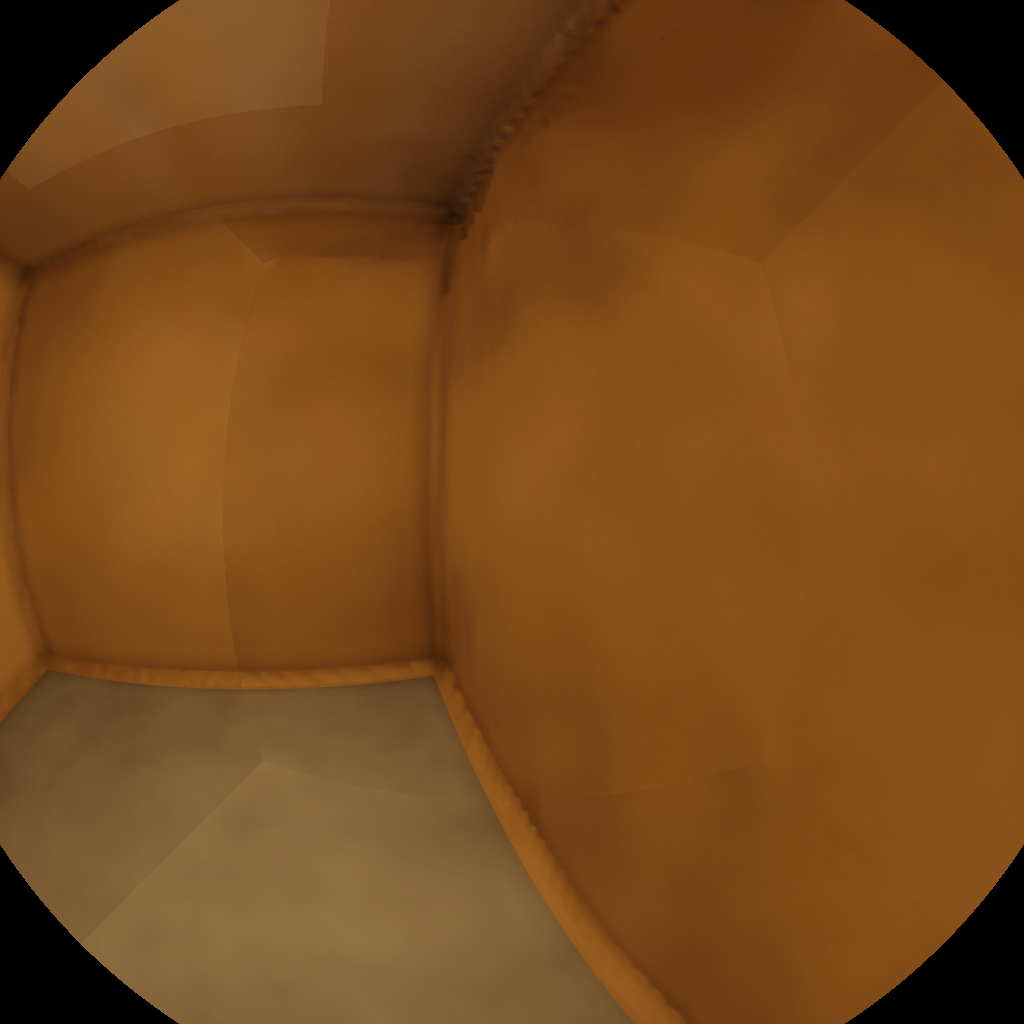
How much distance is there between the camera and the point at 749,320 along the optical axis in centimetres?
7.6

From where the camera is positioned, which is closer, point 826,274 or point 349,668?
point 826,274

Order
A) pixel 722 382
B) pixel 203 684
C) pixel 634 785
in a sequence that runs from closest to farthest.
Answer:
pixel 722 382 → pixel 634 785 → pixel 203 684

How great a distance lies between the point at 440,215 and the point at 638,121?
0.359 meters

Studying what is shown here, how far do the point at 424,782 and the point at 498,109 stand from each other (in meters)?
0.602

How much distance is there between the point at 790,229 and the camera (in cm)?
5.5

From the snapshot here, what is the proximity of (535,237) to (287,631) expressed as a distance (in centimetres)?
46.9

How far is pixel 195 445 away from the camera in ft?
0.977

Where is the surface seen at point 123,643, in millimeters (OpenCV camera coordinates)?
(-526, 178, 273)

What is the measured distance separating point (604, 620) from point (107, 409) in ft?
1.811

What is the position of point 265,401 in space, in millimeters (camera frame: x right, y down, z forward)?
(-267, -120, 325)

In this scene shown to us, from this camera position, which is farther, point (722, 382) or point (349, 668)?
point (349, 668)

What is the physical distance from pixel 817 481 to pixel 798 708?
0.189ft

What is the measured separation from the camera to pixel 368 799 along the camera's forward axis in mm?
237

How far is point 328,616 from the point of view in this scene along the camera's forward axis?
1.296 feet

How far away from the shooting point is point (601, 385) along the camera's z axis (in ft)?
0.463

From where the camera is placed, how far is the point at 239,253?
0.267 m

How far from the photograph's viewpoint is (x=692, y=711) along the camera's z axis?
0.099 metres

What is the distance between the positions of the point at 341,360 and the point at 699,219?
0.373m

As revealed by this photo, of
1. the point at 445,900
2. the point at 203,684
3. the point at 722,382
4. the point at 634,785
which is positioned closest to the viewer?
the point at 722,382

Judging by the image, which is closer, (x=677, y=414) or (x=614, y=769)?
(x=677, y=414)

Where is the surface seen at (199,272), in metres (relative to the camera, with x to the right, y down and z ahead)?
(-0.363, -0.278, 0.251)

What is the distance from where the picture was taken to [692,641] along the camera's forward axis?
102 mm
